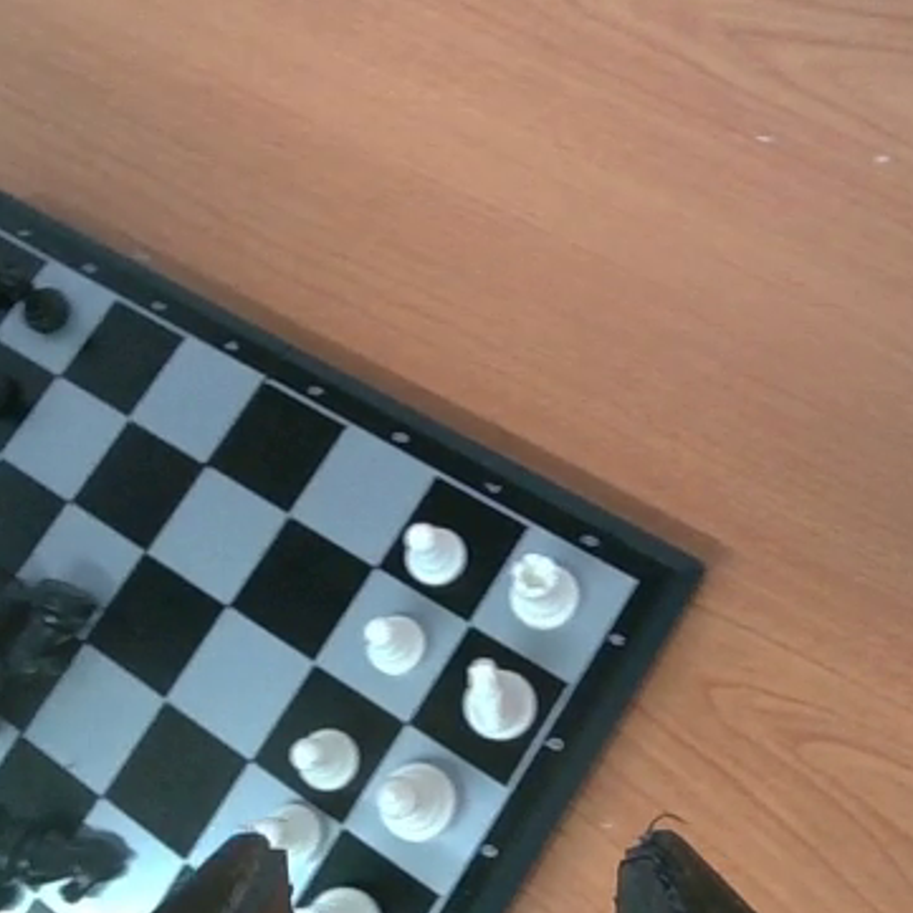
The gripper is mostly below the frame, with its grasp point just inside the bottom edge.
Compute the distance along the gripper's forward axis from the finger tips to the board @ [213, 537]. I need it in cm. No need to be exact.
Roughly 19 centimetres ahead of the tips.
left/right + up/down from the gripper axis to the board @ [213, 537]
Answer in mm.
Aligning the claw with the board @ [213, 537] in the end effector's frame takes 71 millimetres to the left and 55 millimetres down.
